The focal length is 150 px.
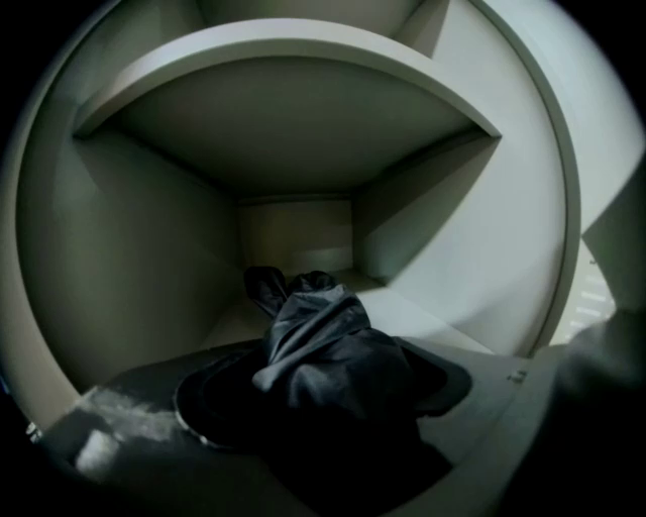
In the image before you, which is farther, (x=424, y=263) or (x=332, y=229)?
(x=332, y=229)

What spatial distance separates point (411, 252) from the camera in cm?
20.6

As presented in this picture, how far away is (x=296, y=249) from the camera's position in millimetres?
378

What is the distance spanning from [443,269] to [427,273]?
1.04 inches

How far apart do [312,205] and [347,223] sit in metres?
0.105

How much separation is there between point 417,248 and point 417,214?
47 mm

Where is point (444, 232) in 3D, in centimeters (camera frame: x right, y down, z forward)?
(13.6, -3.1, 14.7)

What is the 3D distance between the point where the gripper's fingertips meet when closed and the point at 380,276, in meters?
0.212

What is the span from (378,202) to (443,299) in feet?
0.664

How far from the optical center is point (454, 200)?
0.416 feet

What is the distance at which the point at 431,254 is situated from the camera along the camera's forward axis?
0.170 metres

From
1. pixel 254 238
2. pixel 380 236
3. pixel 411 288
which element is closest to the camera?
pixel 411 288

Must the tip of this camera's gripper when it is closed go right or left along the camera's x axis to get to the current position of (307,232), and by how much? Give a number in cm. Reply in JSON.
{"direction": "left", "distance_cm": 5.4}

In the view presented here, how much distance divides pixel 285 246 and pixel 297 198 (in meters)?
0.123

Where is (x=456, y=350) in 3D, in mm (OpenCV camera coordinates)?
(131, 91, 111)

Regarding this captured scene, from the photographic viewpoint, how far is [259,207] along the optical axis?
0.338 m

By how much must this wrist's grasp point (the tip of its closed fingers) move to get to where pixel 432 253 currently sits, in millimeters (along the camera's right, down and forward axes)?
(126, -61, 59)

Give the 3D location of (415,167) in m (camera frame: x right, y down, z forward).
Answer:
(0.123, -0.128, 0.172)

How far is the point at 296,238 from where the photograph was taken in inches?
14.68

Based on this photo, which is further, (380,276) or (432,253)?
(380,276)

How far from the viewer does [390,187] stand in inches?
9.14

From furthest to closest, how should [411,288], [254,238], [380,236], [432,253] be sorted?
1. [254,238]
2. [380,236]
3. [411,288]
4. [432,253]

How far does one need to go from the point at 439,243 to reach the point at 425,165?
0.334ft

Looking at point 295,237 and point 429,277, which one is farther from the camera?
point 295,237

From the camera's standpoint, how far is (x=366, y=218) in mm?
321

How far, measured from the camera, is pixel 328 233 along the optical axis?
1.280 feet
